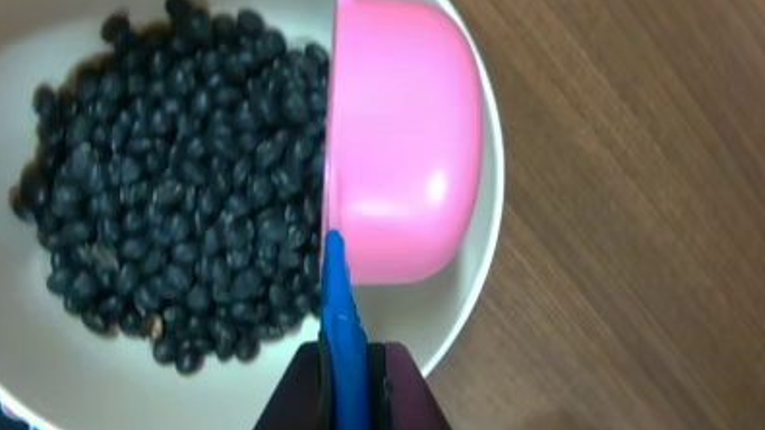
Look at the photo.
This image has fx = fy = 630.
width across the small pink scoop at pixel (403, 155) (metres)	0.031
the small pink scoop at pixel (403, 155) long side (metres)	0.061
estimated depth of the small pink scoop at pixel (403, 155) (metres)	0.123
